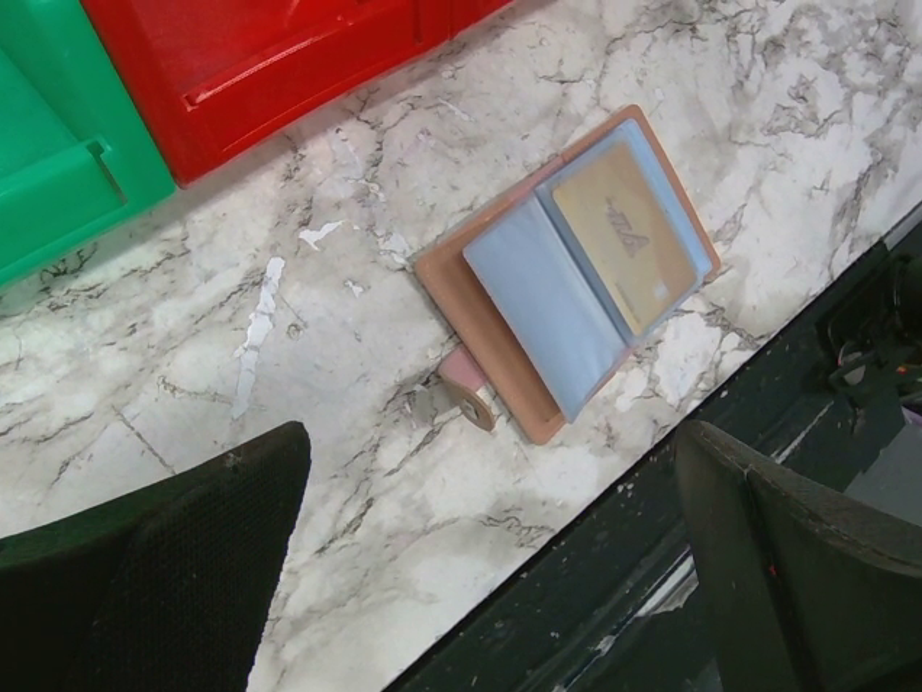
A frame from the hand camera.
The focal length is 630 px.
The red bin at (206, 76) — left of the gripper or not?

yes

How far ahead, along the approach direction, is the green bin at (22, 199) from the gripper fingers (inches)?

2.4 in

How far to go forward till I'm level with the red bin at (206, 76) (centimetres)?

10.7 cm

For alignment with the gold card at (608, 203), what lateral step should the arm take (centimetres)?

right by 5.2 cm

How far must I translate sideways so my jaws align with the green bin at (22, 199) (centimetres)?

left by 12.8 cm

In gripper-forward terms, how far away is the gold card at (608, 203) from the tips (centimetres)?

17.8 cm

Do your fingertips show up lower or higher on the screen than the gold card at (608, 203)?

lower

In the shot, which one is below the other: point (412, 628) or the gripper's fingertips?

point (412, 628)

